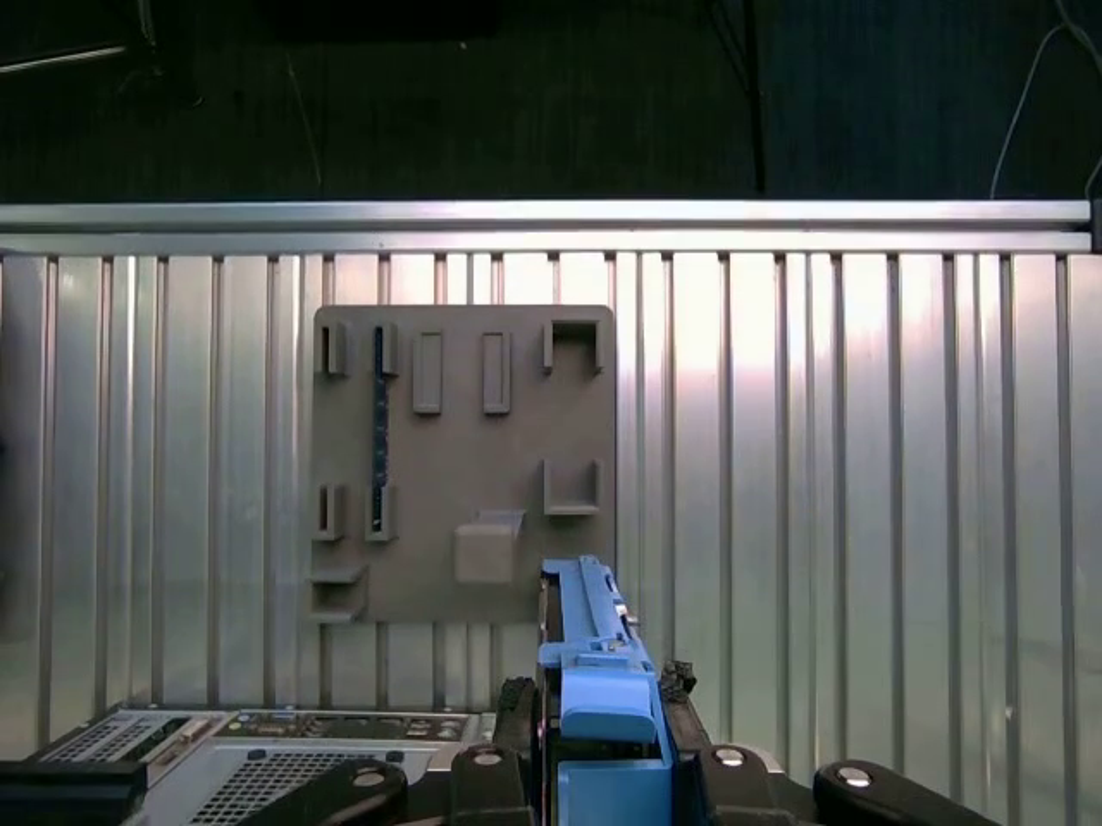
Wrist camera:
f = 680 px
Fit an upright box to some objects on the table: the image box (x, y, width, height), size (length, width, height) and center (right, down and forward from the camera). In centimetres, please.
gray plastic board: [310, 306, 306, 317], [21.3, 20.5, 14.2], [-6.0, 3.0, 40.0] cm

